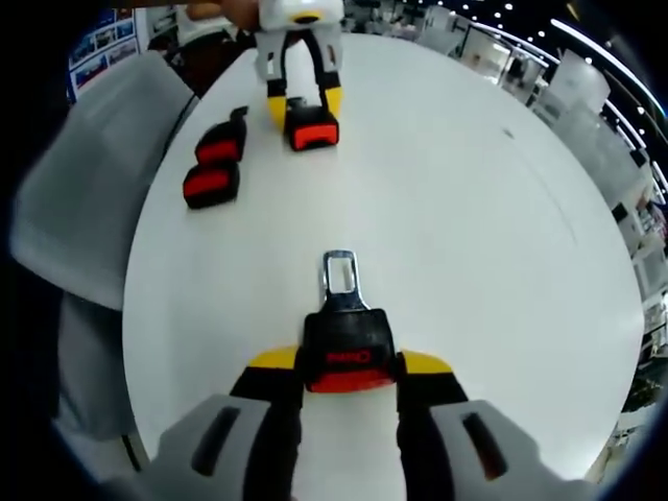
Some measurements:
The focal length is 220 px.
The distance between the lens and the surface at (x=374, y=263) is 159 mm.
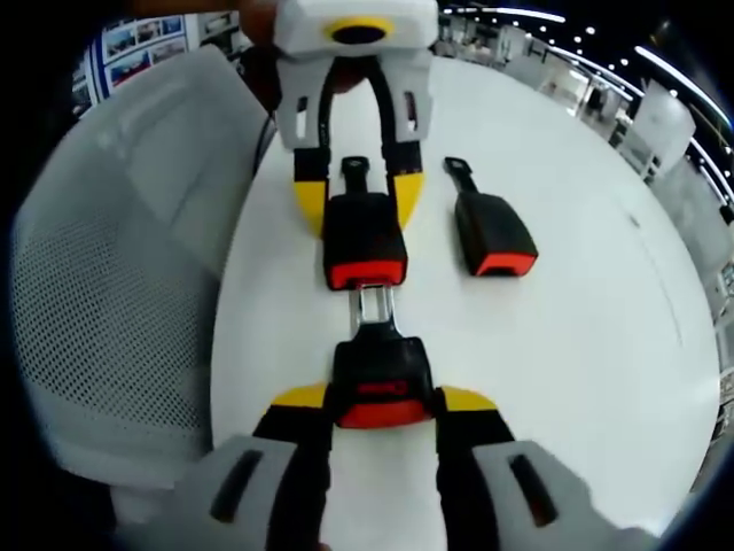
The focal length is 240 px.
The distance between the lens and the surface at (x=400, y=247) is 143 mm.
